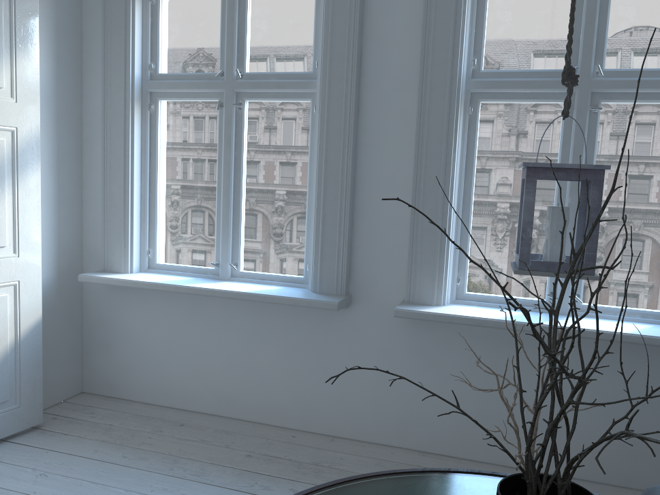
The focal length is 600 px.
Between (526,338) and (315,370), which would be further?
(315,370)

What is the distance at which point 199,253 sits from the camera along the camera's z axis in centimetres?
335

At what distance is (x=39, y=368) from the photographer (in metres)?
3.02

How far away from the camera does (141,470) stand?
2.66 metres

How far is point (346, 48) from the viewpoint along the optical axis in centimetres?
286

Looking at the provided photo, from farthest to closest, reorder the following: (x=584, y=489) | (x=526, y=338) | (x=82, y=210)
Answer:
(x=82, y=210) → (x=526, y=338) → (x=584, y=489)

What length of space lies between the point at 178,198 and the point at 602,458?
250 cm

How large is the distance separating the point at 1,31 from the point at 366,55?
1.65 metres

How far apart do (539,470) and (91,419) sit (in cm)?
274

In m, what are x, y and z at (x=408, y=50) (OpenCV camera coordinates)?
(0.37, -0.92, 2.83)

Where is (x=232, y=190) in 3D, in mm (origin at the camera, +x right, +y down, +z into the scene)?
(-518, -301, 3215)

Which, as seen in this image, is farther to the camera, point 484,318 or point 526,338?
point 526,338

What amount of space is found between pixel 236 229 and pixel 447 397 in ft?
4.56

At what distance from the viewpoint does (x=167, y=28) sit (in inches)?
129

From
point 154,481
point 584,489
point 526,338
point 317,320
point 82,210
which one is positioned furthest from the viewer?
point 82,210

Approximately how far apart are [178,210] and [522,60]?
194 centimetres

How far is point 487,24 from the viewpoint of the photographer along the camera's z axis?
279cm

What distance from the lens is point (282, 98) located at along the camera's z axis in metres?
3.10

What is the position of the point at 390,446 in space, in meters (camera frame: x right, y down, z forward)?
(0.30, 1.00, 3.03)

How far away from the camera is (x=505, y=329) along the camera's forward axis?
2.59 m

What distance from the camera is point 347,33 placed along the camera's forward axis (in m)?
2.85

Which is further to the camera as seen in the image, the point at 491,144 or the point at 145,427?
the point at 145,427

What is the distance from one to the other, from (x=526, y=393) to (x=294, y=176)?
1.56 m
